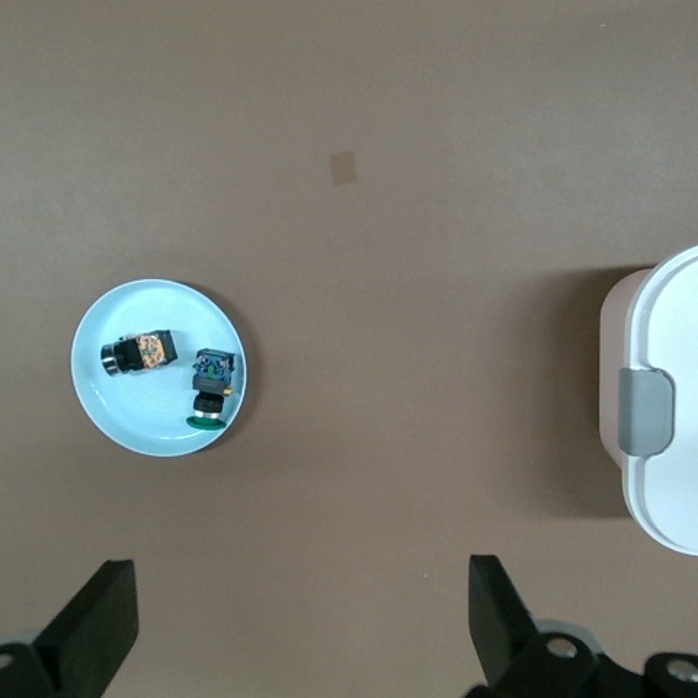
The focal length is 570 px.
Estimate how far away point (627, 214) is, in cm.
52.9
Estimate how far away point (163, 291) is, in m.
0.575
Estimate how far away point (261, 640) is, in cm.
63.5
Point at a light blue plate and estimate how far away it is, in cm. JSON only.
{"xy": [141, 407], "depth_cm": 59.8}
